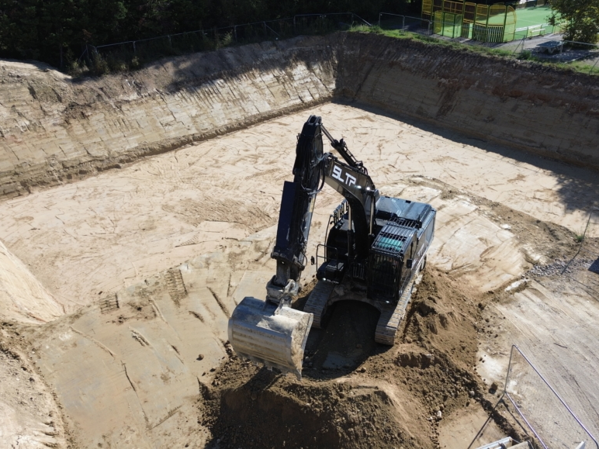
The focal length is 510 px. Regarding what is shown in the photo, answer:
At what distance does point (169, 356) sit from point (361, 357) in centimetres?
447

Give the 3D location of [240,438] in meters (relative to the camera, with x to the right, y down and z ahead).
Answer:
(-1.12, 4.06, 9.74)

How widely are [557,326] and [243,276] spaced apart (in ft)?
27.3

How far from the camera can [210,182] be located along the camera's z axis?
20.3 metres

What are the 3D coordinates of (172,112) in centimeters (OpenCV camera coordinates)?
(-574, -511, 2349)

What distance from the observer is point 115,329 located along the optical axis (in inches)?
504

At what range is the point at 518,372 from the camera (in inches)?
427

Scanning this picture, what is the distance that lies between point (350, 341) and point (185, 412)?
12.7ft

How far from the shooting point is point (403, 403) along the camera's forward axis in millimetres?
9659

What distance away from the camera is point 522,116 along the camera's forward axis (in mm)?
22317

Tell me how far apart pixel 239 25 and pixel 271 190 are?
44.1ft

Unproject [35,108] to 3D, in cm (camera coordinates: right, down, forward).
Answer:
(-1057, -467, 2100)

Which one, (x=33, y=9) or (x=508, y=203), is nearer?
(x=508, y=203)

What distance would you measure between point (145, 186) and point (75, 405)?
10661 mm

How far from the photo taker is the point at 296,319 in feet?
26.9

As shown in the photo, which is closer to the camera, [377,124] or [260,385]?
[260,385]

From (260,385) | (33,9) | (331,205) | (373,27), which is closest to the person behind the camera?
(260,385)

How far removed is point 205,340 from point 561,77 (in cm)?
1913

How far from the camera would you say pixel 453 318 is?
466 inches

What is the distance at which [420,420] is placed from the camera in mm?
9635

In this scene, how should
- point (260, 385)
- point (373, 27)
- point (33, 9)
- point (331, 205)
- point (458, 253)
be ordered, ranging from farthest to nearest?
point (373, 27) > point (33, 9) > point (331, 205) > point (458, 253) > point (260, 385)

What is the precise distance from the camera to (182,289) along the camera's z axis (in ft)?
46.5
